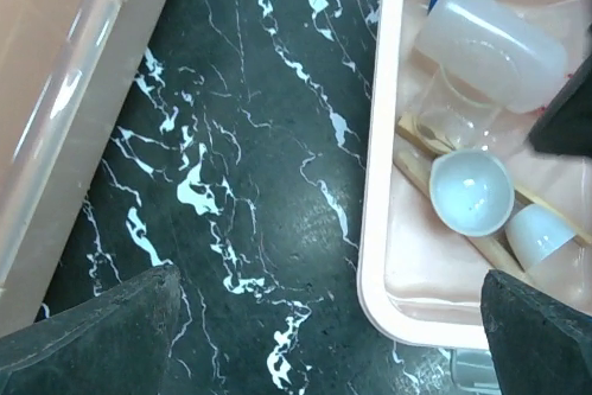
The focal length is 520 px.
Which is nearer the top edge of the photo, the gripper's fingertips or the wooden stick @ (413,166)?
The wooden stick @ (413,166) is nearer the top of the photo than the gripper's fingertips.
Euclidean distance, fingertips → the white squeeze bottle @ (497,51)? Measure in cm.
It's 28.3cm.
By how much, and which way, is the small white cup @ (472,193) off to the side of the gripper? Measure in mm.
My estimate is 102mm to the right.
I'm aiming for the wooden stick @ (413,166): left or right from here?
Going by the photo, right.
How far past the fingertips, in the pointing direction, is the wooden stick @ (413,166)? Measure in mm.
204mm from the fingertips.
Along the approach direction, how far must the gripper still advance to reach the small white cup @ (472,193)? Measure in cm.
Still 17.0cm.
